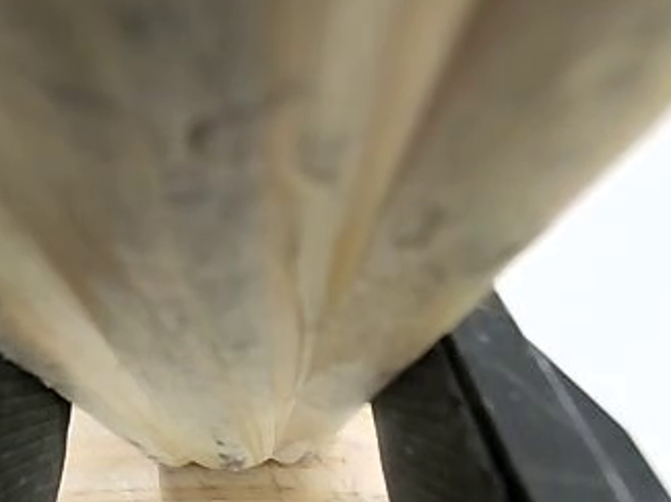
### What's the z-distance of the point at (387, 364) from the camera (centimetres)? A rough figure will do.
7 cm

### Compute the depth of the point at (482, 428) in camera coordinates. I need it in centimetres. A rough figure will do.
6 cm

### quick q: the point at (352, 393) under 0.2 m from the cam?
yes

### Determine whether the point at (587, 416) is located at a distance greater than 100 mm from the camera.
no

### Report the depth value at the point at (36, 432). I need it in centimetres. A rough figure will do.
7 cm

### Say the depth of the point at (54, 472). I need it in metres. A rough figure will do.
0.08 m

